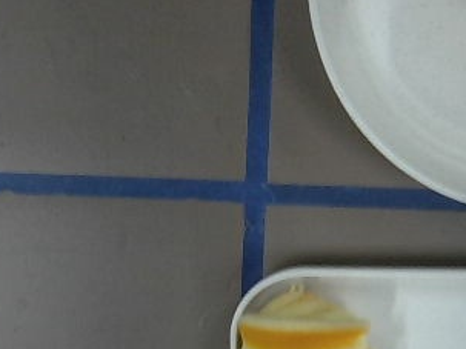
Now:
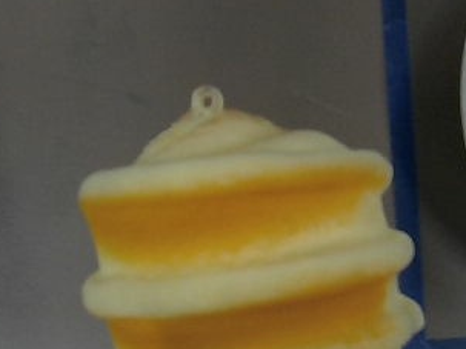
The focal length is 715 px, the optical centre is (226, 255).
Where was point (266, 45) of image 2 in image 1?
out of view
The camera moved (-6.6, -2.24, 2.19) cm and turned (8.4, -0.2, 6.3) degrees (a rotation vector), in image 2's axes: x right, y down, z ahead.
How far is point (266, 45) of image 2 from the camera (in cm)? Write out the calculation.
Match in image 1: out of view, so can't triangulate
Depth by eye ≈ 29.2 cm
